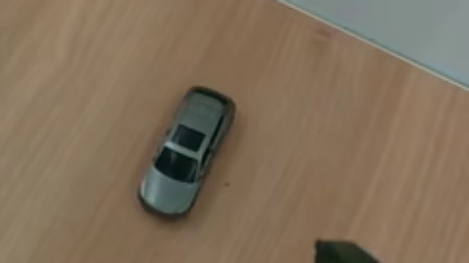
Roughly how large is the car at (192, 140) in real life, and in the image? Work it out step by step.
Physical size ≈ 6.4 cm
Endpoints: (157, 214), (216, 93)
Size in the image = √((216 − 157)² + (214 − 93)²) = 135 px
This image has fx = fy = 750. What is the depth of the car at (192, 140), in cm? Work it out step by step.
Distance from the camera = focal length × physical size / size in the image = 750 × 6.4 / 135 = 35.6 cm
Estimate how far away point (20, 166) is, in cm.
36.3
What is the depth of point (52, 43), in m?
0.391
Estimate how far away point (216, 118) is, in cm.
35.4
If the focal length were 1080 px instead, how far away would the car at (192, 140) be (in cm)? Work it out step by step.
Distance from the camera = focal length × physical size / size in the image = 1080 × 6.4 / 135 = 51.2 cm
